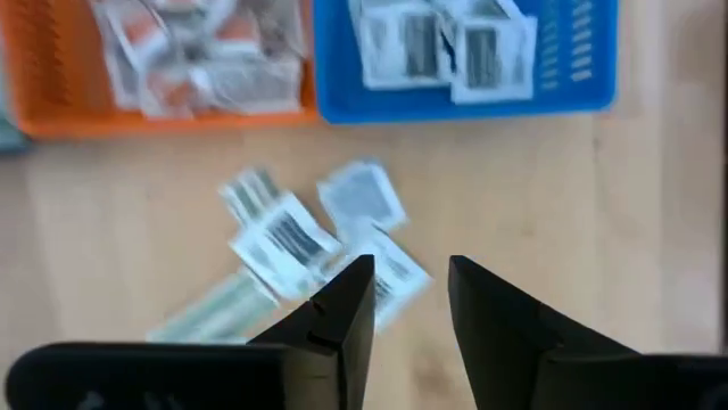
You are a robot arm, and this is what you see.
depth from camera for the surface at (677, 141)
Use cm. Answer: 25.4 cm.
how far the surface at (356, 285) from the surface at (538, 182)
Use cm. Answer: 20.8 cm.
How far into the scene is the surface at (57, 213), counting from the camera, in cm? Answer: 23.5 cm.
